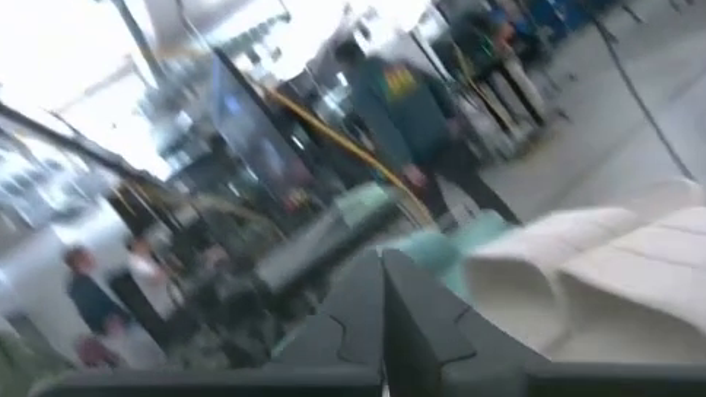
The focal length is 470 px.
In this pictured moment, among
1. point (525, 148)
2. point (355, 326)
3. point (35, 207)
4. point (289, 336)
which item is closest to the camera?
point (355, 326)

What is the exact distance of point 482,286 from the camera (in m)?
0.32

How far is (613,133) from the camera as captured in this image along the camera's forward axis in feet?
11.73

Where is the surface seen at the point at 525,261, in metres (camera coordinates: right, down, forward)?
(0.092, 0.034, 0.256)

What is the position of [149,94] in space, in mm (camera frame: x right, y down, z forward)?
(-1758, -900, 3987)

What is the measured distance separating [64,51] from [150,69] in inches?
25.63

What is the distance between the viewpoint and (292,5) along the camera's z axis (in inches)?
166.14

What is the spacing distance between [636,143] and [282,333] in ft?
10.64

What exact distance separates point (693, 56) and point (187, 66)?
4.19 metres

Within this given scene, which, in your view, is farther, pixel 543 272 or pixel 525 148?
pixel 525 148

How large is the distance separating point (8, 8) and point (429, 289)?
13.917 ft

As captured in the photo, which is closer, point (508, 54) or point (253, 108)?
point (253, 108)

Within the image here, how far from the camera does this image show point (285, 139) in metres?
1.13

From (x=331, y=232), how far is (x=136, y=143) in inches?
133.75

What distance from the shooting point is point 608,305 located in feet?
0.73

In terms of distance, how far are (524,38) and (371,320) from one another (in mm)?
5675

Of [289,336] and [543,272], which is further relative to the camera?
[289,336]

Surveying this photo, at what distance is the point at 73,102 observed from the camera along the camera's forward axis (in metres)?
3.83

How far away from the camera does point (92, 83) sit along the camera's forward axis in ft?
12.64

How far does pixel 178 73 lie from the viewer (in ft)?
13.19

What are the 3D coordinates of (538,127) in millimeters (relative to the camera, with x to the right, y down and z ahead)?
(1927, -736, 4936)

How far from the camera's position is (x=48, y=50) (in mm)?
3552

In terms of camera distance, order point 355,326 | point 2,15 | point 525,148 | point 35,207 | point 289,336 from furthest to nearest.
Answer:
point 525,148 → point 35,207 → point 2,15 → point 289,336 → point 355,326
